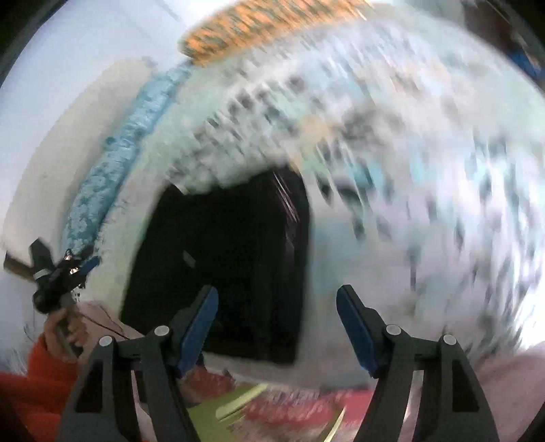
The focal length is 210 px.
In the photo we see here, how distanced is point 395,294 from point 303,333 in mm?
93

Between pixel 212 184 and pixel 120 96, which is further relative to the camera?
pixel 120 96

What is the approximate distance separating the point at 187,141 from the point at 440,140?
0.58m

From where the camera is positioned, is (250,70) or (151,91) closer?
(250,70)

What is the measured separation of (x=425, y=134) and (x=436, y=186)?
0.284ft

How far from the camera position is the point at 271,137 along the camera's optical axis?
1.121ft

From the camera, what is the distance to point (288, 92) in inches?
14.91

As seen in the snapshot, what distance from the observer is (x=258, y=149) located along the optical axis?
0.34m

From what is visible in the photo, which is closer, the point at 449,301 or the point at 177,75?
the point at 449,301

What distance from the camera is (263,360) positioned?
0.18 metres

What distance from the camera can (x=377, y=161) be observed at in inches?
8.73

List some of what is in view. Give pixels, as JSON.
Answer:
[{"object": "pants", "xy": [231, 252]}]

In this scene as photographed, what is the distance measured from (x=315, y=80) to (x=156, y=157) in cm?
55.2

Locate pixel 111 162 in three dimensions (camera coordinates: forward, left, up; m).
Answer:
(0.693, 0.740, 0.321)

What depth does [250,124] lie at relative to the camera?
15.57 inches

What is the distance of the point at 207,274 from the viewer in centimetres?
24.8

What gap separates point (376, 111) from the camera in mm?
252

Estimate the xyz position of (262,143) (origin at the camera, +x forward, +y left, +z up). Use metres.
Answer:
(0.347, 0.022, 0.157)
